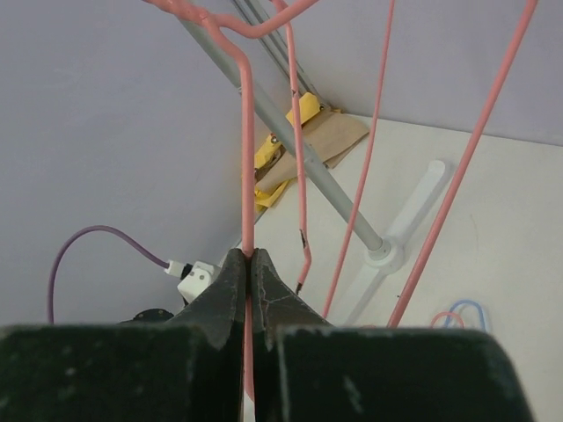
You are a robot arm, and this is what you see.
Between the spot at (278, 67) and the spot at (549, 236), the greater distance from the camera belongs to the spot at (278, 67).
Between the spot at (553, 177) and the spot at (17, 254), the greater distance from the camera belongs to the spot at (17, 254).
The camera is separated from the spot at (323, 229) by 72.8 cm.
A string stretched from the spot at (549, 236) to the spot at (4, 309) would measure 88.7 cm.
The segment joining the spot at (278, 67) and the spot at (192, 207) has a length of 36.8 cm.
The distance from the camera to the spot at (192, 207) is 83.6 cm.
